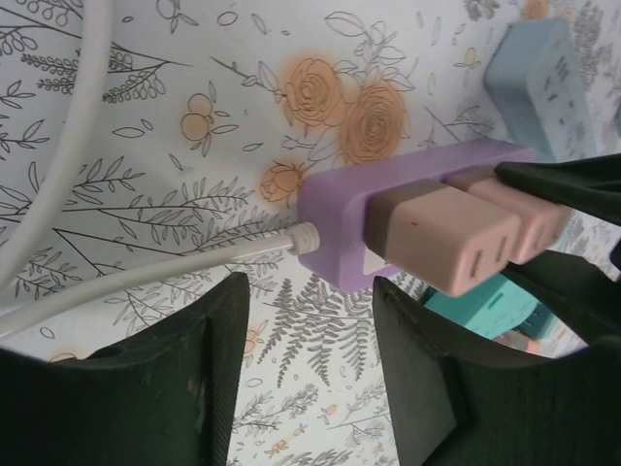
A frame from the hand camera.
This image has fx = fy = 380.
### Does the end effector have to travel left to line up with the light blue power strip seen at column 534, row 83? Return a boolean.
false

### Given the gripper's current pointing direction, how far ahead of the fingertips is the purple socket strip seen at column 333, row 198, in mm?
29

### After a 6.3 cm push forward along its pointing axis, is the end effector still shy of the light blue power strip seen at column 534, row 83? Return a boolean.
true

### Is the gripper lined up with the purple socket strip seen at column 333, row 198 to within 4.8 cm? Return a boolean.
true

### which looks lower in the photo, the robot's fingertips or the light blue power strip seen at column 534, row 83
the robot's fingertips

